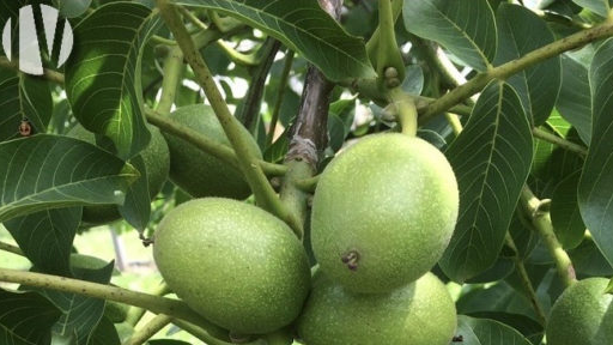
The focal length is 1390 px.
> Which is the far one, the twig at (547, 235) or the leaf at (487, 179)?
(A) the twig
(B) the leaf
(A) the twig
